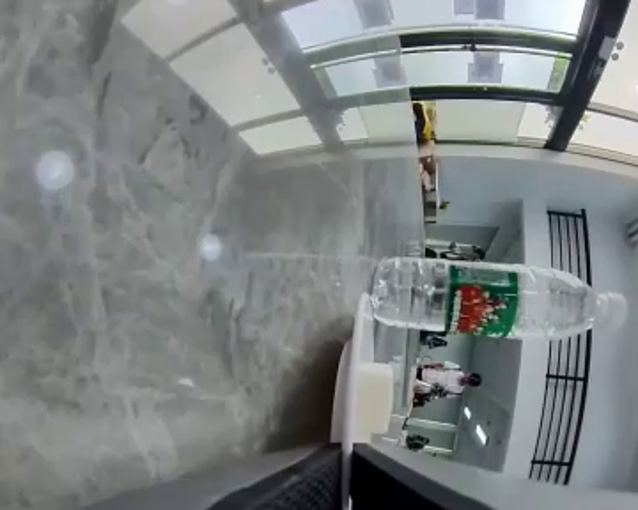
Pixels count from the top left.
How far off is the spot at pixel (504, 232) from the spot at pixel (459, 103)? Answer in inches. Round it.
Somewhere around 133 inches.

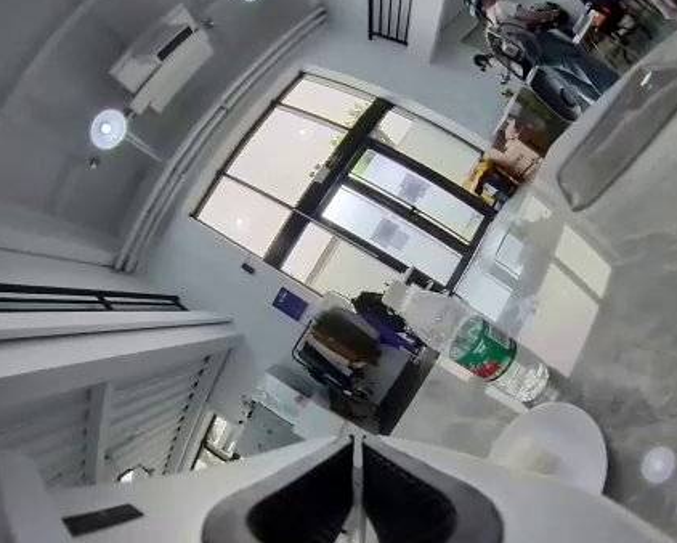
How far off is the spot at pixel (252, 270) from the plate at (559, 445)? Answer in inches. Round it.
Somewhere around 151 inches.

